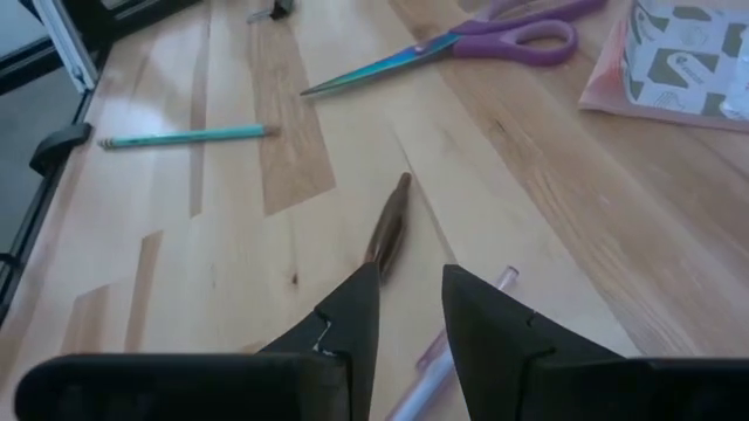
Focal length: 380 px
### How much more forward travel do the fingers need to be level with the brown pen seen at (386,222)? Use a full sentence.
The forward distance from the fingertips along the approach axis to the brown pen seen at (386,222) is 3.1 inches.

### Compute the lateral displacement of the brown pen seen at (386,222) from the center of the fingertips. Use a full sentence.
Lining my fingers up with the brown pen seen at (386,222) takes a sideways move of 0.2 inches left.

